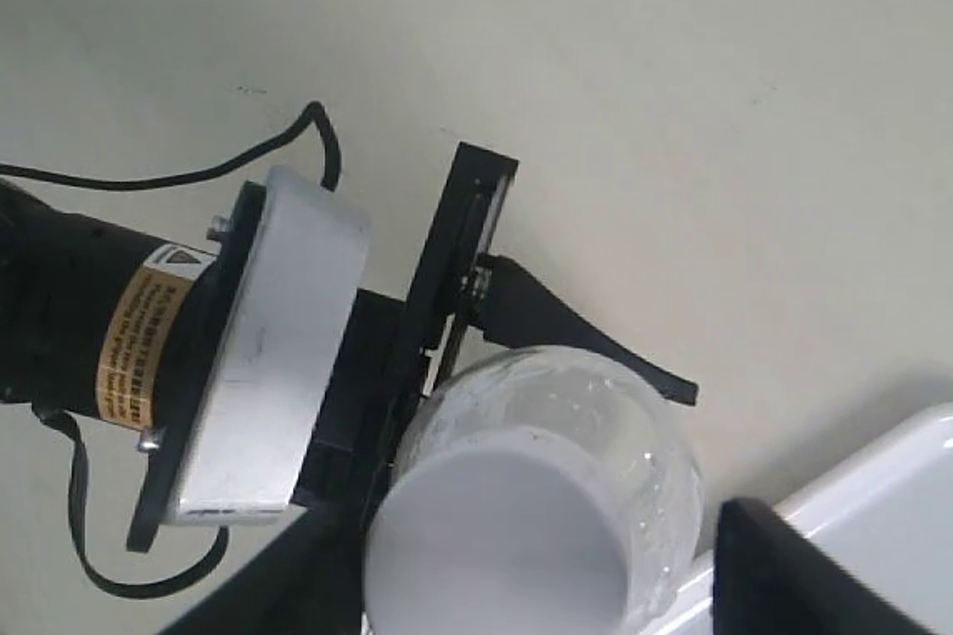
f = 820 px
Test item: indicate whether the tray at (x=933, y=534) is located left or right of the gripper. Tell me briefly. I'm going with right.
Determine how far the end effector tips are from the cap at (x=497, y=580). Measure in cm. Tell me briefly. That's about 2.2 cm.
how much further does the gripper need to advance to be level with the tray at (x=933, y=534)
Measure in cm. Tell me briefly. 17.4 cm forward.
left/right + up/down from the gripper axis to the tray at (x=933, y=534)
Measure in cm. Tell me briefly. You'd move 15.8 cm right and 11.4 cm down.
